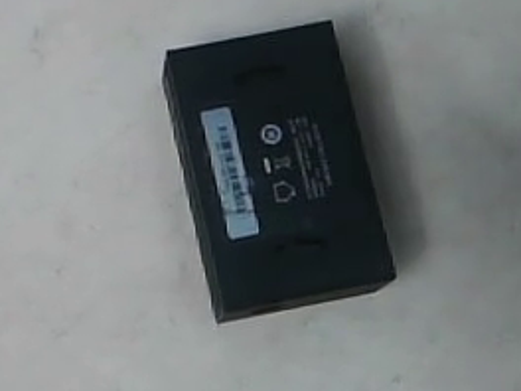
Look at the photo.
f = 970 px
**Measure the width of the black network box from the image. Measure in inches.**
roughly 2.1 inches

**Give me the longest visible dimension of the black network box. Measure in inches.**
roughly 3.3 inches

